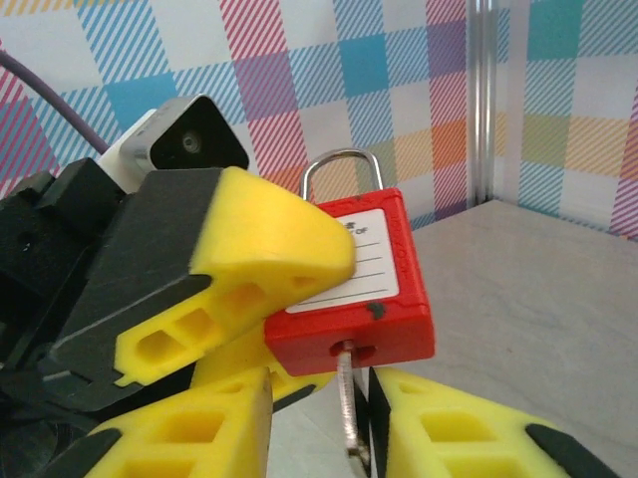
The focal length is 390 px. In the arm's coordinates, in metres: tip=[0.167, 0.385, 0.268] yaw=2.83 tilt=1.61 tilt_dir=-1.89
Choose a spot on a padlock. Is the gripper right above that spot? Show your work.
Padlock: at (377, 313)
Where the gripper would land: (320, 387)
Offset right in the image ≈ 0.015 m
Offset up in the image ≈ 0.003 m
Image right, in the arm's axes = (cos(yaw), sin(yaw)) = (cos(2.83), sin(2.83)) = (-0.952, 0.307)
Image up, in the arm's axes = (-sin(yaw), cos(yaw)) = (-0.307, -0.952)
Move = offset right × image right + offset up × image up = 0.015 × (-0.952, 0.307) + 0.003 × (-0.307, -0.952) = (-0.015, 0.002) m
Target = tip + move = (0.167, 0.385) + (-0.015, 0.002) = (0.152, 0.387) m
Distance to move = √((-0.015)² + 0.002²) = 0.015 m
Lined up (within 0.02 m)? 0.015 < 0.02, so yes
